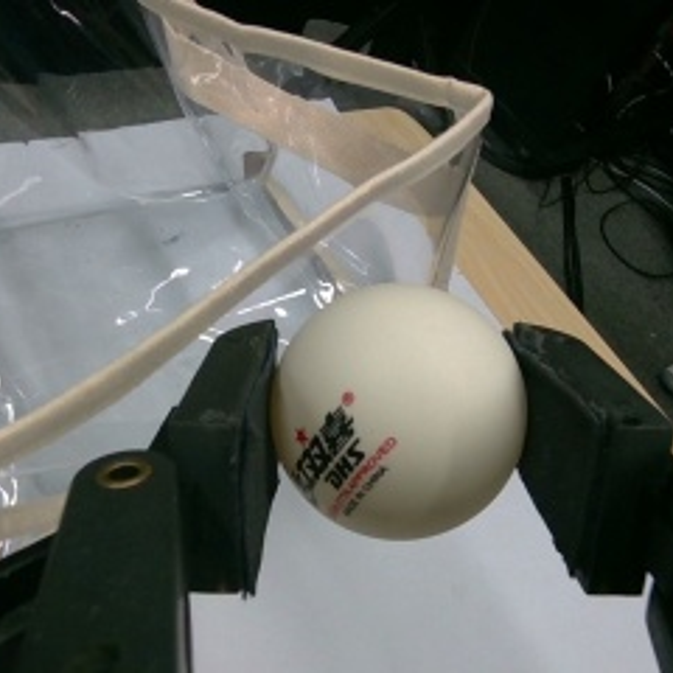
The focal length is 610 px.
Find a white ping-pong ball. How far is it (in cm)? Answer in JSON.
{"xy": [399, 391], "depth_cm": 7.5}
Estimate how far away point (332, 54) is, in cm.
22.4
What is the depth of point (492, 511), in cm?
35.3
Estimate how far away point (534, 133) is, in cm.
158.0
